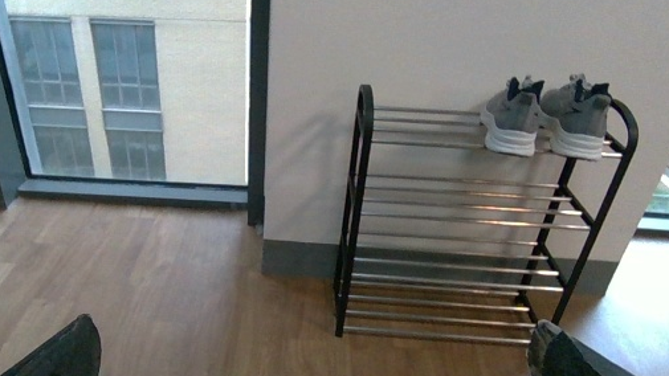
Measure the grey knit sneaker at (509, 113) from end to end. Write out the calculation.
Actual size: about 13.9 cm
Edges: (503, 153), (515, 77)
Size in pixels = sqrt((515 - 503)^2 + (153 - 77)^2) = 77 px
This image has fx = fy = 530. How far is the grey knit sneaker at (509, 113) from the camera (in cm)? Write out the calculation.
Distance = focal length * actual size / size in pixels = 530 * 13.9 / 77 = 95.7 cm
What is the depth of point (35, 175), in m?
1.868
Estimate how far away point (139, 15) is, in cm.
156.0
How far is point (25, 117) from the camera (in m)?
1.762
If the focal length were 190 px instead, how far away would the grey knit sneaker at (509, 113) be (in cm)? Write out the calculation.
Distance = focal length * actual size / size in pixels = 190 * 13.9 / 77 = 34.3 cm
